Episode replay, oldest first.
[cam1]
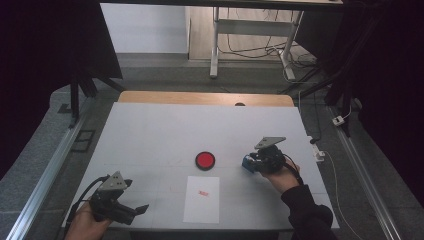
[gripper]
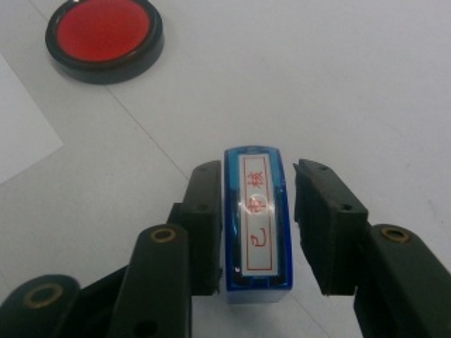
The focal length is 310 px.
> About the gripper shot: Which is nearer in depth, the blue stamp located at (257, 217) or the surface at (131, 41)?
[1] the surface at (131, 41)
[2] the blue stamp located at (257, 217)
[2] the blue stamp located at (257, 217)
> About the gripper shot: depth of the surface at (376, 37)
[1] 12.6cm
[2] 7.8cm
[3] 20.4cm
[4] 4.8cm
[3] 20.4cm
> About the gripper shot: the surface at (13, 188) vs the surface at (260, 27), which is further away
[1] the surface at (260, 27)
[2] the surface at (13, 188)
[1] the surface at (260, 27)
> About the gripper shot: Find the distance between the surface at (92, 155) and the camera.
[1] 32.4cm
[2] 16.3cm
[2] 16.3cm
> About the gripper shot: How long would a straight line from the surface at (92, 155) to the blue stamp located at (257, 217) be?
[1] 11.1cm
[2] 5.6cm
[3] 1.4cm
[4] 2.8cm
[1] 11.1cm
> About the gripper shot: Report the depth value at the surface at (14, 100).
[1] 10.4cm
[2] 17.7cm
[2] 17.7cm
